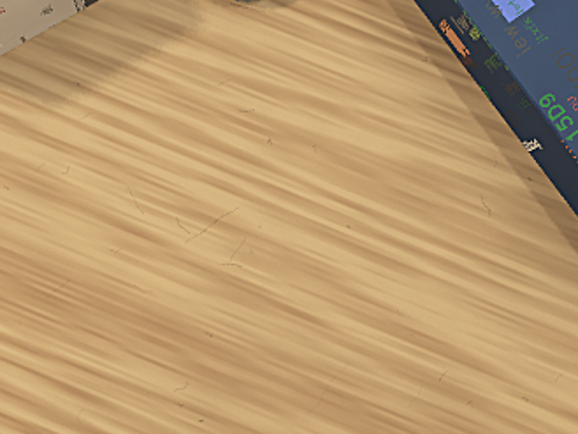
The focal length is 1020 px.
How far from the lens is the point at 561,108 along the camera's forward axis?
40.9 cm

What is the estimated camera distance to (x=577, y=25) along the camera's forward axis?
0.413 meters

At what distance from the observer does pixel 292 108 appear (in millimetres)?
434

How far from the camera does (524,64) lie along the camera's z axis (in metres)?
0.409

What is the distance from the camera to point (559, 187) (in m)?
0.438
